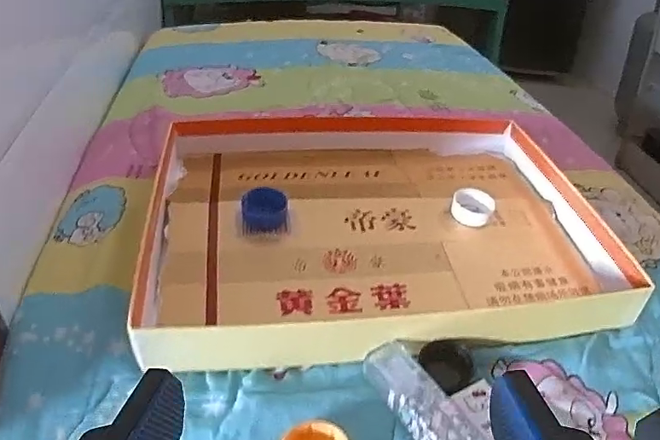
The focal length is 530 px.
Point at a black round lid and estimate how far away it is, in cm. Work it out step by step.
Position in the image: (447, 360)
Opposite edges: (430, 342), (468, 386)
Size in pixels = √((468 - 430)² + (386 - 342)²) = 58 px
Actual size ≈ 3.0 cm
Distance from the camera = focal length · actual size / size in pixels = 530 · 3.0 / 58 = 27.4 cm
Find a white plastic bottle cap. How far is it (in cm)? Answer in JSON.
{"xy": [472, 206], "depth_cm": 38.3}
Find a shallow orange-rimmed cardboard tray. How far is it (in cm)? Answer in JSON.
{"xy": [603, 243], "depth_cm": 33.8}
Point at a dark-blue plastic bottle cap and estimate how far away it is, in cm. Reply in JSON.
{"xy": [263, 209], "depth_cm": 34.9}
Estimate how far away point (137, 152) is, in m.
0.434
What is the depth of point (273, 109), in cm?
52.2
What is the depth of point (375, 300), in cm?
30.9
